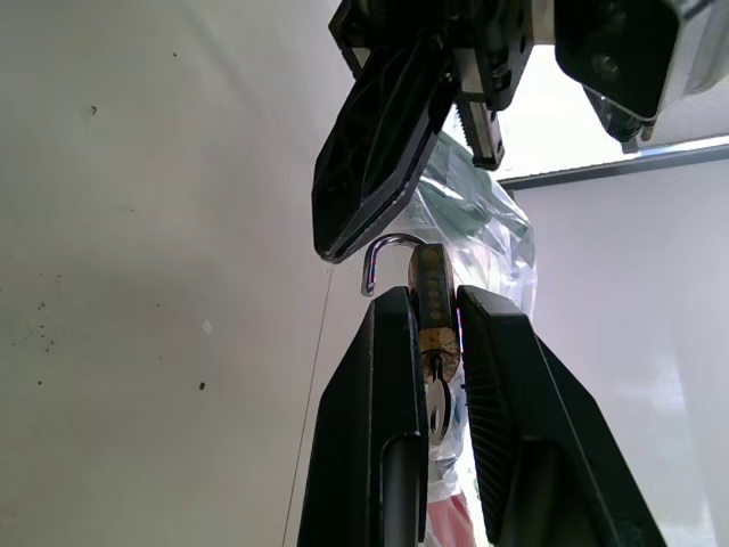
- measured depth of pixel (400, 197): 12.4 cm
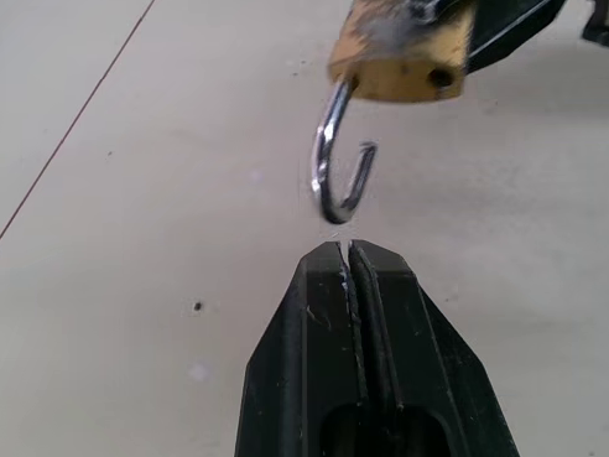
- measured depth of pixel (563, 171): 22.3 cm
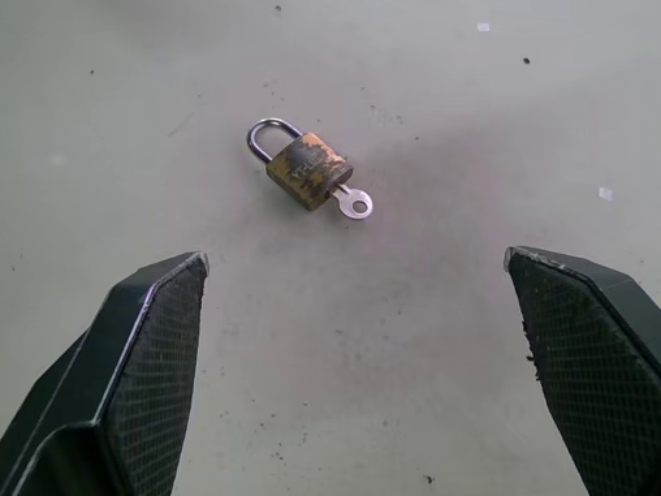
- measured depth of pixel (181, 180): 19.4 cm
